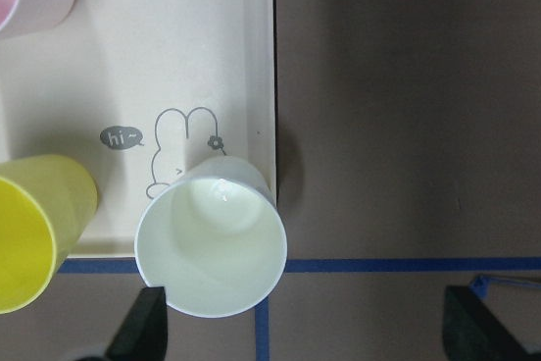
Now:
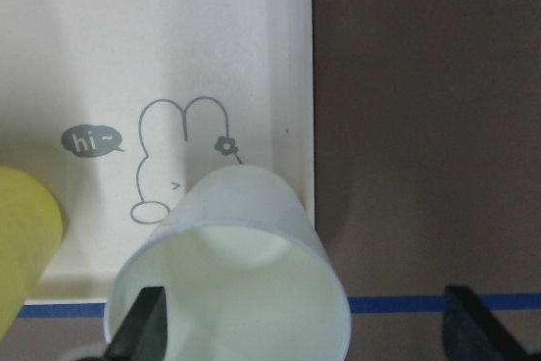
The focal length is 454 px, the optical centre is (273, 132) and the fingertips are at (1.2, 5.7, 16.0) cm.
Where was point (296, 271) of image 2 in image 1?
[262, 231]
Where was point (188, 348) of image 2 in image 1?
[186, 274]
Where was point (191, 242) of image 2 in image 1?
[188, 213]
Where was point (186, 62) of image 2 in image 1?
[189, 83]
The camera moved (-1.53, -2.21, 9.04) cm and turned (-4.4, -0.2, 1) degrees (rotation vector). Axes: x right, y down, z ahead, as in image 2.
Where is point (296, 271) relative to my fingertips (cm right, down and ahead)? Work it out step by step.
In image 1: (262, 231)
Lens distortion: small
Without the rotation = (262, 231) rotated by (4.4, 0.2, -1) degrees = (265, 195)
Parallax in y = 195 - 271 = -76 px
Pixels from centre = 195 - 132 = 63 px
Depth = (focal length * move down - pixels from centre * move ahead) / parallax = (454 * (-2.21) - 63 * 9.04) / (-76) = (-1003.34 - 569.52) / (-76) = -1572.86 / (-76) = 20.7 cm
Right of the camera = (x - centre x) * depth / focal length = (296 - 273) * 20.7 / 454 = 1.0 cm
Down from the camera = (y - centre y) * depth / focal length = (271 - 132) * 20.7 / 454 = 6.3 cm
From the fingertips = (right, down, depth) - fingertips = (1.0, 6.3, 20.7) - (1.2, 5.7, 16.0) = (-0.2, 0.6, 4.7) cm
Between the fingers? no
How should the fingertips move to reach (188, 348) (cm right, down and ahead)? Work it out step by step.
In image 1: (186, 274)
Lens distortion: small
Without the rotation = (186, 274) rotated by (4.4, 0.2, -1) degrees = (192, 238)
Parallax in y = 238 - 348 = -110 px
Pixels from centre = 238 - 132 = 106 px
Depth = (focal length * move down - pixels from centre * move ahead) / parallax = (454 * (-2.21) - 106 * 9.04) / (-110) = (-1003.34 - 958.24) / (-110) = -1961.58 / (-110) = 17.8 cm
Right of the camera = (x - centre x) * depth / focal length = (188 - 273) * 17.8 / 454 = -3.3 cm
Down from the camera = (y - centre y) * depth / focal length = (348 - 132) * 17.8 / 454 = 8.5 cm
From the fingertips = (right, down, depth) - fingertips = (-3.3, 8.5, 17.8) - (1.2, 5.7, 16.0) = (-4.5, 2.8, 1.8) cm
Between the fingers? no
